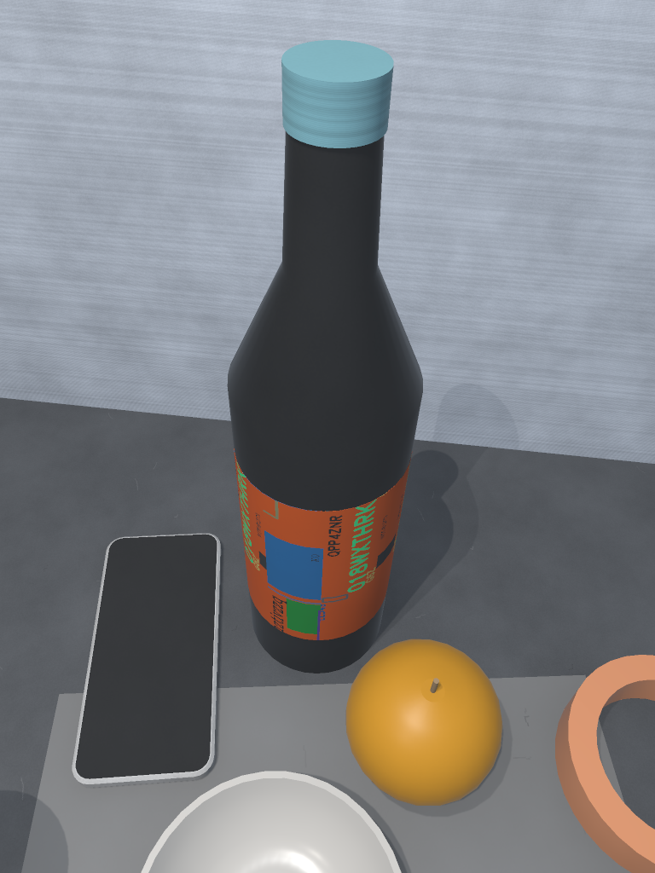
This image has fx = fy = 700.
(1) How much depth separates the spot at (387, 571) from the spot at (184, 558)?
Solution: around 0.076 m
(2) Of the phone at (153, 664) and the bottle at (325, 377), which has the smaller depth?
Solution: the bottle
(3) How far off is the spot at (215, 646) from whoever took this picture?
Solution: around 0.384 m
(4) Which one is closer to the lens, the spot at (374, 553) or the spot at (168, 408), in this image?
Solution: the spot at (374, 553)
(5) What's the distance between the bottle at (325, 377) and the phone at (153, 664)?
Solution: around 0.221 m
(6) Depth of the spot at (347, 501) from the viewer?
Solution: around 0.270 m
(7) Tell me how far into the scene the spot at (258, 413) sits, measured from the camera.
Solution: around 0.249 m
